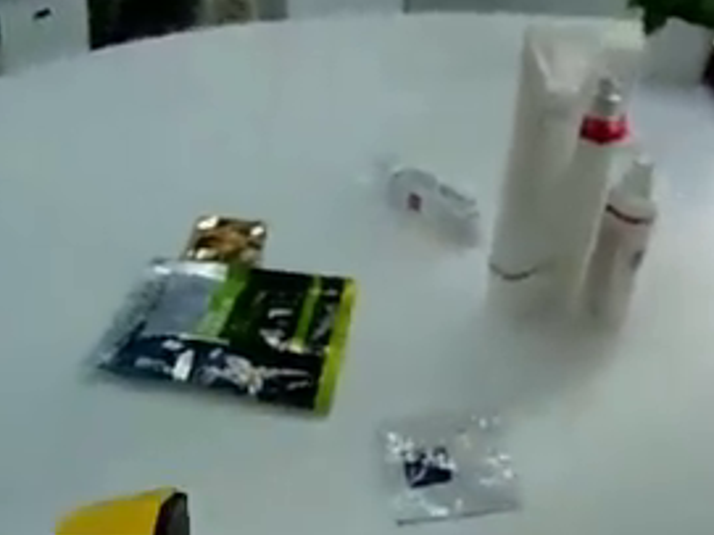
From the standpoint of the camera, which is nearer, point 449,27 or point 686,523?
point 686,523

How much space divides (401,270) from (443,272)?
31 millimetres

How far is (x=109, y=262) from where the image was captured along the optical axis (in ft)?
1.337

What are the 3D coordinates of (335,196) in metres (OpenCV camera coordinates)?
(-0.019, -0.062, 0.491)

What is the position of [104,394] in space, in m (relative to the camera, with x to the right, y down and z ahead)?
(-0.154, 0.073, 0.303)

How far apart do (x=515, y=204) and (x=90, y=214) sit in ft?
1.209

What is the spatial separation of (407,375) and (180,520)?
0.226 metres

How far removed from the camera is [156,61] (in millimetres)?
869

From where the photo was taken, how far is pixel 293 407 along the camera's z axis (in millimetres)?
300

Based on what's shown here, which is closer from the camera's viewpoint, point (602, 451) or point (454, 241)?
point (602, 451)

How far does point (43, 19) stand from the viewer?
1.814 metres

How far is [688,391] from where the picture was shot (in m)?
0.297

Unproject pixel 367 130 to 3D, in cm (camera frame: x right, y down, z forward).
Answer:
(0.9, -15.3, 61.7)

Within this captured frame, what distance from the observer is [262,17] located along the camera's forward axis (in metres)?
2.841

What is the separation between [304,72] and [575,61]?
1.947 ft

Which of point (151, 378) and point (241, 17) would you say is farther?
point (241, 17)

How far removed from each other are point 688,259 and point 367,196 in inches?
11.35

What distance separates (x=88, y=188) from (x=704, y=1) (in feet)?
3.336

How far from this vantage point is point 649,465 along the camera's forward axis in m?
0.257

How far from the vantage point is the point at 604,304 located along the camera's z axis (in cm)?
34.9

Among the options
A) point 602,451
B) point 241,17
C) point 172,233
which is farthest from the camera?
point 241,17

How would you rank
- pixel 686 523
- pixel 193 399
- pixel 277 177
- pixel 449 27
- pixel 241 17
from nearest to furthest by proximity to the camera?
pixel 686 523 < pixel 193 399 < pixel 277 177 < pixel 449 27 < pixel 241 17

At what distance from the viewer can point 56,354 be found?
0.327 meters
